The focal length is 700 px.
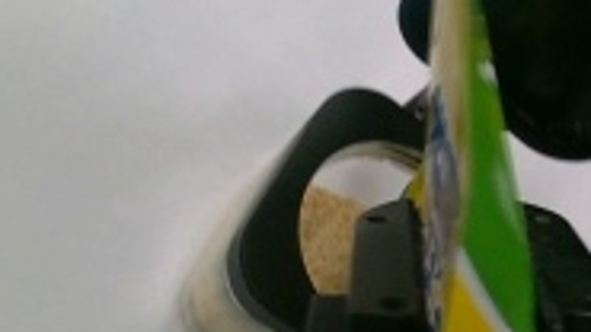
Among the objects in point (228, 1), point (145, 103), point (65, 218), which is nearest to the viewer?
point (65, 218)

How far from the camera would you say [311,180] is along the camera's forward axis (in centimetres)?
18.8

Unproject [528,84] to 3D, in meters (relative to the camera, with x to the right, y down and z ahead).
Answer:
(0.063, -0.022, 0.186)

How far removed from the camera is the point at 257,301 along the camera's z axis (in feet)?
0.563

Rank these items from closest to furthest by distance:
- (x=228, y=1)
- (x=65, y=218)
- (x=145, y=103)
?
(x=65, y=218), (x=145, y=103), (x=228, y=1)

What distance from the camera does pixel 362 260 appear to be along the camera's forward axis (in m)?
0.095

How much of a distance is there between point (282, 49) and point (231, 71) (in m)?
0.025

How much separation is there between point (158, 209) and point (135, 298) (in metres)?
0.033

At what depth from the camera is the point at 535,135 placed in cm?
19.9

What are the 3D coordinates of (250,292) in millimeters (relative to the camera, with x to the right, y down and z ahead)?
(-11, 31, 172)

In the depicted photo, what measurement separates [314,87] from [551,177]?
4.81 inches

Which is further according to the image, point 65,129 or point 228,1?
point 228,1

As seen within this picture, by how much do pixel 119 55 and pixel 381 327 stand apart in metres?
0.209

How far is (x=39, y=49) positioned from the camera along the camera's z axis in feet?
0.850

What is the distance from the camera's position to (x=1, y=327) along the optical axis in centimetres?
22.4

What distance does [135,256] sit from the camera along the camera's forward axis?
24.6 cm

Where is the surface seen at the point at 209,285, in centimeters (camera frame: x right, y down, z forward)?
(-3.0, 4.2, 24.7)

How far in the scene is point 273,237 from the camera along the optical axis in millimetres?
178

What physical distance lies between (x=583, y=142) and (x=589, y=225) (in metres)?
0.147

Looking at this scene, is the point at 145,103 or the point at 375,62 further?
the point at 375,62

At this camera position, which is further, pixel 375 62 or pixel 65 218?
pixel 375 62

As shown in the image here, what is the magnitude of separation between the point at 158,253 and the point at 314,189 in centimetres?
8.5

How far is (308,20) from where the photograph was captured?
30.3 cm
